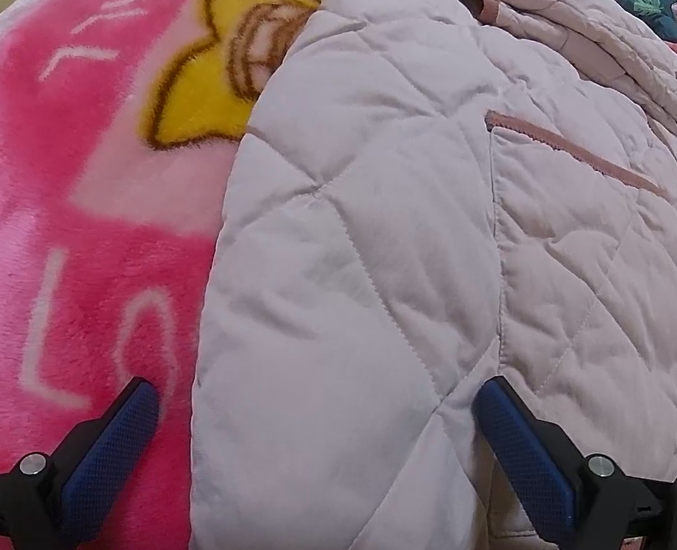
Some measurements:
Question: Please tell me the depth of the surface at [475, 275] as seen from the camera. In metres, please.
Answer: ~0.112 metres

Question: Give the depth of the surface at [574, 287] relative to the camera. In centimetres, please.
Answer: ~11.9 centimetres

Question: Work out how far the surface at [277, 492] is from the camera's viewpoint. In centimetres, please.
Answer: ~7.7 centimetres

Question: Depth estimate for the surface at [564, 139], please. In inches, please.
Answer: ~6.2 inches

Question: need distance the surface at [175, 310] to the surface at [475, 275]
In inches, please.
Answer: ~3.6 inches

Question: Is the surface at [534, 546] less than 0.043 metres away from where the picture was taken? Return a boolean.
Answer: false

